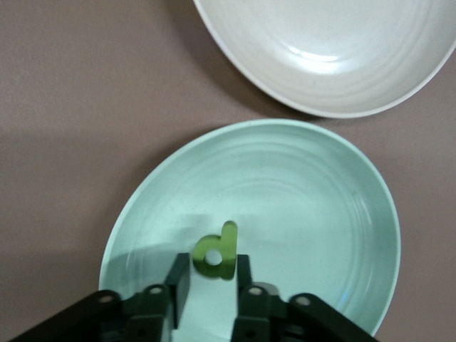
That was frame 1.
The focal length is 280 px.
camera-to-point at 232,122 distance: 7 inches
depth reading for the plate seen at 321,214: 8 inches
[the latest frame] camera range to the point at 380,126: 8 inches
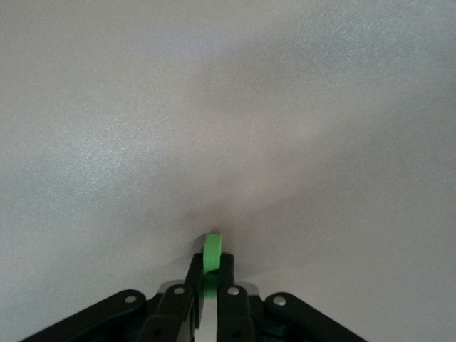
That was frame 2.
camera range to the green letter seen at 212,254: 6 inches
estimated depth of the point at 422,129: 6 inches
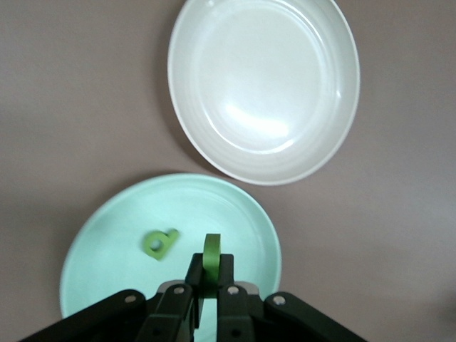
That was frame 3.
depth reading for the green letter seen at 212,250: 6 inches
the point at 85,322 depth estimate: 4 inches
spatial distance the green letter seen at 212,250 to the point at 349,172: 10 inches
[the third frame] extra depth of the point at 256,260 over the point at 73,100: 3 inches
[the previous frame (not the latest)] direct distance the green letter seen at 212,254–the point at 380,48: 5 inches
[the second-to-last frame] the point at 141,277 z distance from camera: 7 inches
